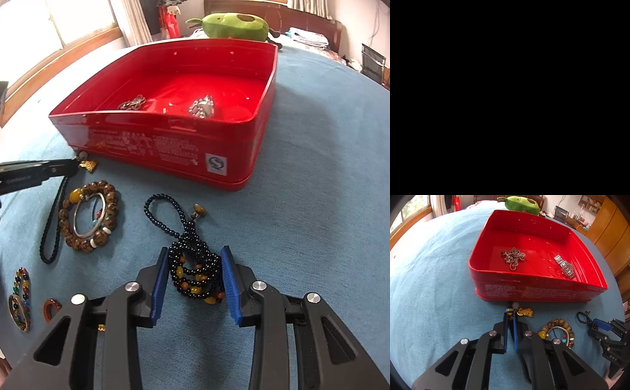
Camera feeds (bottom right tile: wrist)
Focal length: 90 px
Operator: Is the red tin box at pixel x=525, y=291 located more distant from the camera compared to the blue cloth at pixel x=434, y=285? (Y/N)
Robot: N
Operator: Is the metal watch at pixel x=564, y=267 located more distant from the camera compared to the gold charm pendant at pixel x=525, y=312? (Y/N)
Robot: Y
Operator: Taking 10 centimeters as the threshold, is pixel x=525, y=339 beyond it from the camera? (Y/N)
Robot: N
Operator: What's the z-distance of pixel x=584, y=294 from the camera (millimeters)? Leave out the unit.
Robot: 119
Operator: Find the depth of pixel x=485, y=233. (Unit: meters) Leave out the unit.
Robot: 0.123
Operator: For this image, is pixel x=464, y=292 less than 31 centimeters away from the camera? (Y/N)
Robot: Y
